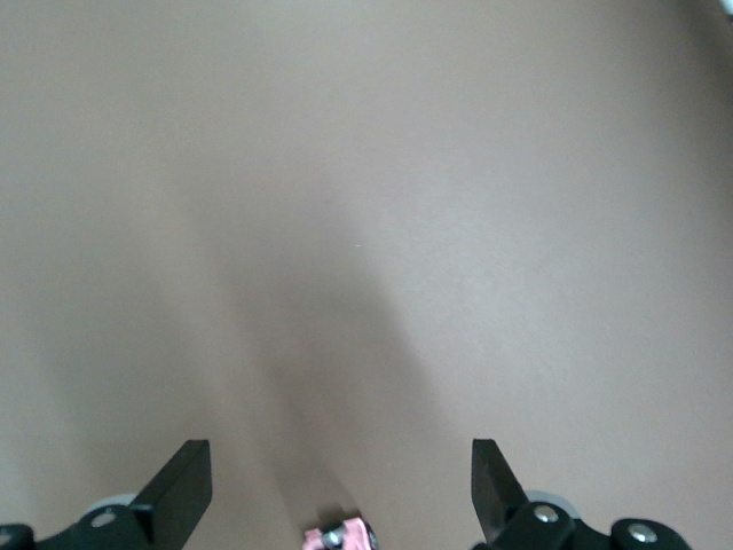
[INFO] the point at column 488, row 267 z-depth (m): 0.361
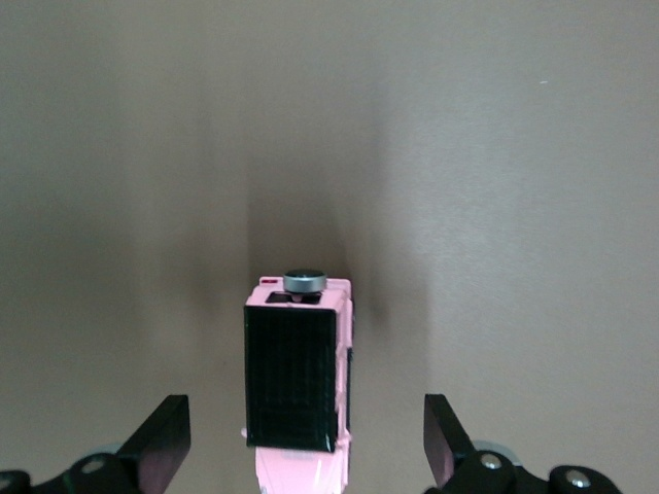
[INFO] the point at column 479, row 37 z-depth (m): 0.193
